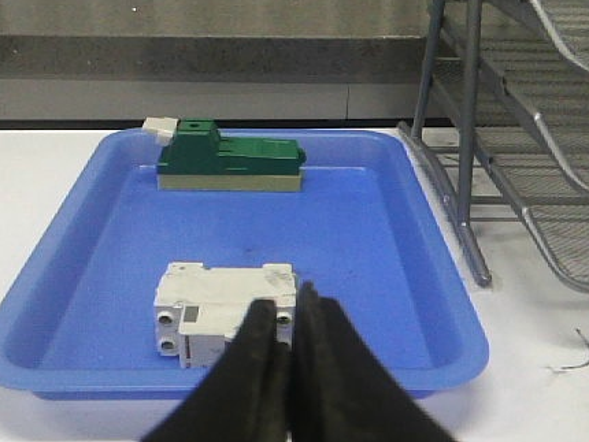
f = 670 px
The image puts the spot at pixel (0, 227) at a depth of 50.3 centimeters.
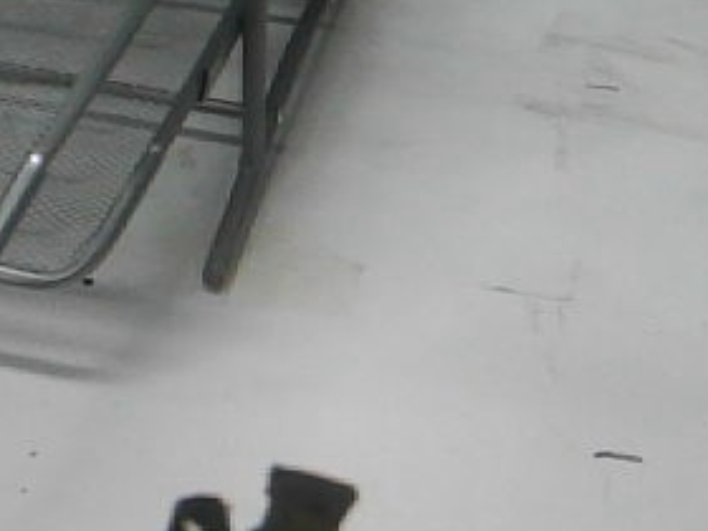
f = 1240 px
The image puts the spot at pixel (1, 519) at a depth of 38.5 centimeters.
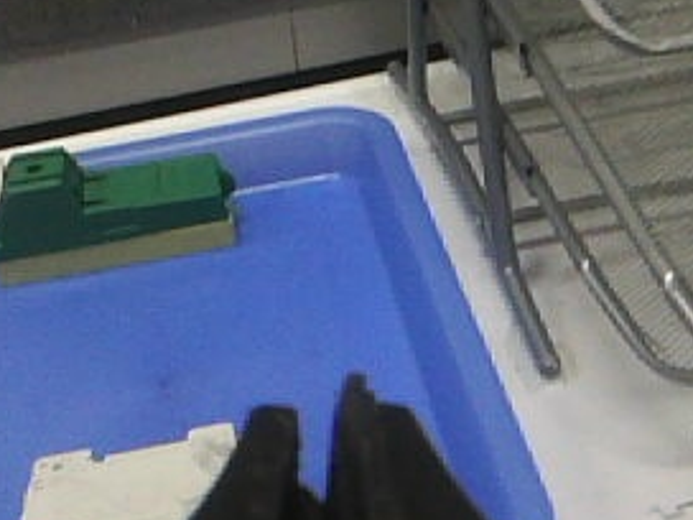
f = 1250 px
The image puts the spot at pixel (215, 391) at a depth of 52.3 centimeters.
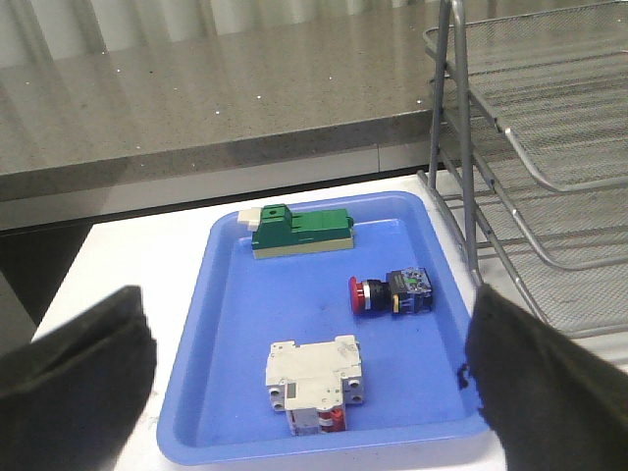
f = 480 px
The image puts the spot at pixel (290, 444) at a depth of 34.2 centimeters.
